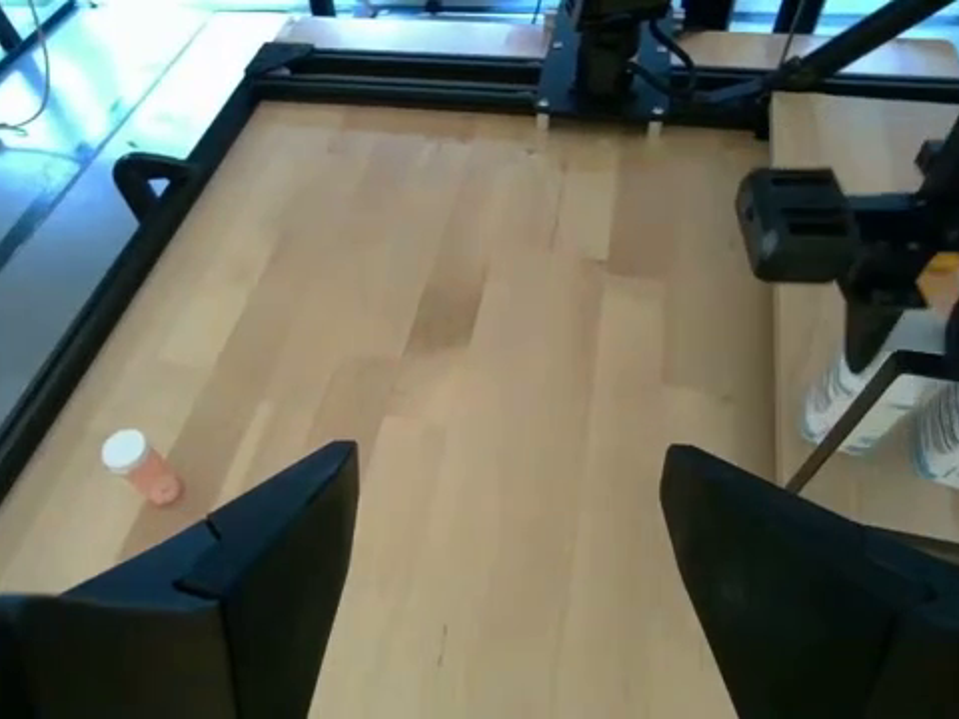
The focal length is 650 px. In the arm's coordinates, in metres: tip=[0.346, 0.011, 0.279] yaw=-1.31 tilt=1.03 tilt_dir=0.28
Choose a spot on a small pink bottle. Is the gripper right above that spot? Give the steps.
Small pink bottle: at (132, 460)
Where the gripper would land: below the image
Gap right in the image ≈ -0.211 m
Gap up in the image ≈ 0.143 m
Image right, in the arm's axes = (cos(yaw), sin(yaw)) = (cos(-1.31), sin(-1.31)) = (0.258, -0.966)
Image up, in the arm's axes = (-sin(yaw), cos(yaw)) = (0.966, 0.258)
Move = gap right × image right + gap up × image up = -0.211 × (0.258, -0.966) + 0.143 × (0.966, 0.258) = (0.084, 0.241) m
Target = tip + move = (0.346, 0.011) + (0.084, 0.241) = (0.430, 0.252) m
Length of the move = √(0.084² + 0.241²) = 0.255 m
Lined up (within 0.02 m)? 0.255 ≥ 0.02, so no
